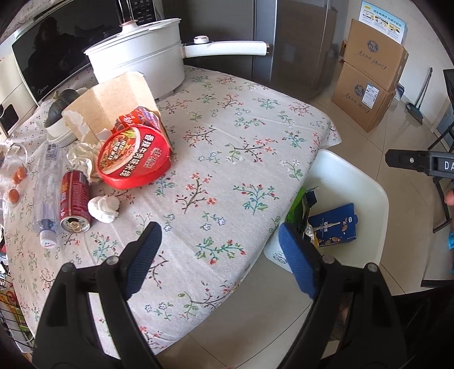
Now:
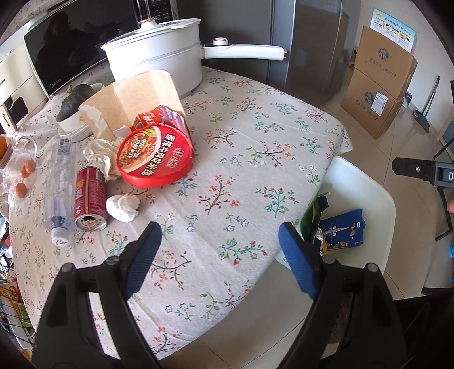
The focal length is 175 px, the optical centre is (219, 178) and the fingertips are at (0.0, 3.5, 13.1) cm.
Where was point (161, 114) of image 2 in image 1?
[141, 115]
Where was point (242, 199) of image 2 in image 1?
[219, 197]
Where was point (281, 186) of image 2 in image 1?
[260, 182]
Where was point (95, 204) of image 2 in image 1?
[78, 206]
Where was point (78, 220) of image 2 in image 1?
[63, 222]
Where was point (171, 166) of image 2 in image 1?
[149, 166]
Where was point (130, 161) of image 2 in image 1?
[110, 162]
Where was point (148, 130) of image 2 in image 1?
[128, 132]
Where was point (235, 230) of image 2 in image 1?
[211, 229]
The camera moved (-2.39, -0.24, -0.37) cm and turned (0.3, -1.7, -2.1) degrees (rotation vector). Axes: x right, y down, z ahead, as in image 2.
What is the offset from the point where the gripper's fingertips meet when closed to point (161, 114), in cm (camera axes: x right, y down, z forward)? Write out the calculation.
Same point in image 1: (141, 115)
Lens distortion: too large to triangulate
Depth ≈ 27.2 cm
Right of the camera ≈ -9.8 cm
Down from the camera ≈ -10.9 cm
Offset = (right, down, depth) - fingertips = (-9.8, -10.9, 27.2) - (0.0, 3.5, 13.1) = (-9.8, -14.4, 14.1) cm
Between the fingers? no
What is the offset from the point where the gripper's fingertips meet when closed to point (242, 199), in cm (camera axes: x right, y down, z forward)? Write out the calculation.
Same point in image 1: (219, 197)
Lens distortion: small
With the camera's turn undone = (219, 197) rotated by (-0.3, 1.7, 2.1) degrees = (223, 198)
Parallax in x = 223 - 242 = -19 px
Pixels from centre = 223 - 219 = 4 px
Depth = (focal length × move right - pixels from centre × move ahead) / parallax = (175 × (-2.39) - 4 × (-0.37)) / (-19) = (-418.25 - (-1.48)) / (-19) = -416.77 / (-19) = 21.9 cm
Right of the camera = (x - centre x) × depth / focal length = (242 - 219) × 21.9 / 175 = 2.9 cm
Down from the camera = (y - centre y) × depth / focal length = (199 - 178) × 21.9 / 175 = 2.6 cm
Offset = (right, down, depth) - fingertips = (2.9, 2.6, 21.9) - (0.0, 3.5, 13.1) = (2.9, -0.9, 8.8) cm
Between the fingers? no
